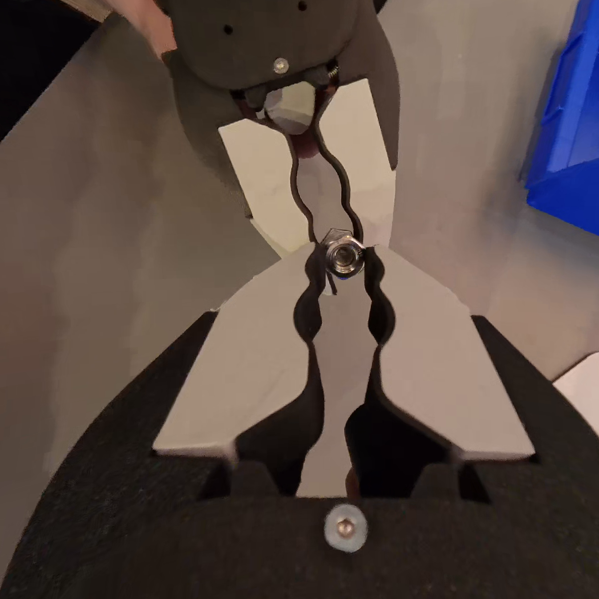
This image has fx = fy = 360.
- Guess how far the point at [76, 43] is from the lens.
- 0.337m
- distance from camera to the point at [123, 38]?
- 0.287m
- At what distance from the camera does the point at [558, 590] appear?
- 0.042m
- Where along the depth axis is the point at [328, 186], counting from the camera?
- 0.277m
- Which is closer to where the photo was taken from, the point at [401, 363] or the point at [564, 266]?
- the point at [401, 363]
